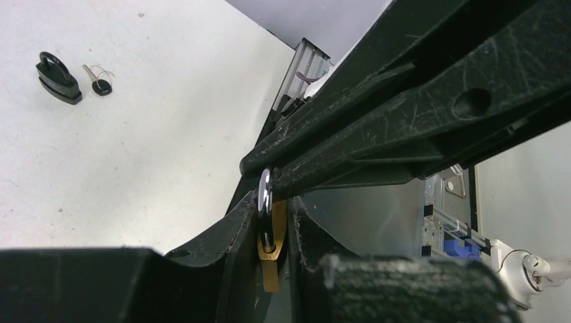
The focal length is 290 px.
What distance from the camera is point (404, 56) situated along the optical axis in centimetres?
8.8

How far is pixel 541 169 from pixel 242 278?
8.845 ft

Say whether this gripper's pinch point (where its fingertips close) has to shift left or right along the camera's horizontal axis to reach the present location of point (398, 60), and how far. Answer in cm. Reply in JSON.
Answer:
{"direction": "right", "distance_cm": 4.0}

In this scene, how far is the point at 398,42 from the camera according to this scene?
87mm

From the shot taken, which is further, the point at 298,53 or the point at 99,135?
the point at 298,53

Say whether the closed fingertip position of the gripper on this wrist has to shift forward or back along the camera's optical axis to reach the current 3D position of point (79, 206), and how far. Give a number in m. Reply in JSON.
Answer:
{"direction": "forward", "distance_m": 0.270}

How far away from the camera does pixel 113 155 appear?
1.522 ft

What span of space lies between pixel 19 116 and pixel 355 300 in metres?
0.560

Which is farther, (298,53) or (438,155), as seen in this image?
(298,53)

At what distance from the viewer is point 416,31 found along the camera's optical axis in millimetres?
84

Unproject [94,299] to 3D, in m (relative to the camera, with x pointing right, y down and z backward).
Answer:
(-0.020, 0.014, -0.030)

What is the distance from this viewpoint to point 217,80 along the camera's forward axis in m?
0.606

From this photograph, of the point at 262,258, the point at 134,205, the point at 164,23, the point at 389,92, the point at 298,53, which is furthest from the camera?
the point at 298,53

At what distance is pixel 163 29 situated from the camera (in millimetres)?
582

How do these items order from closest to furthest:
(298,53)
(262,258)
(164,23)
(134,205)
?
1. (262,258)
2. (134,205)
3. (164,23)
4. (298,53)

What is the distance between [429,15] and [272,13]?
754mm

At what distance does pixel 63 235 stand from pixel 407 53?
482mm

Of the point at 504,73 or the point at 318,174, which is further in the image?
the point at 318,174

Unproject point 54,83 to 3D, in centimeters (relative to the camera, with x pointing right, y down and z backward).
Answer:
(-33.1, -11.8, -41.5)

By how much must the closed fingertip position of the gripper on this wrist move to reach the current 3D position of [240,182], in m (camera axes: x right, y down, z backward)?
(-0.077, 0.017, -0.408)

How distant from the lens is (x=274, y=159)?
0.352 ft

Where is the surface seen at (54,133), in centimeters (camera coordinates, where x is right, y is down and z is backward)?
(-34.6, -4.7, -43.3)

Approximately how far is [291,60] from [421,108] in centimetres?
69.4

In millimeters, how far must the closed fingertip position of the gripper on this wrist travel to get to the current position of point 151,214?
380

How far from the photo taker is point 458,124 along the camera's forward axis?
8.1 centimetres

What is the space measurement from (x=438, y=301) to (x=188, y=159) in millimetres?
527

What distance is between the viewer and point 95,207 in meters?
0.429
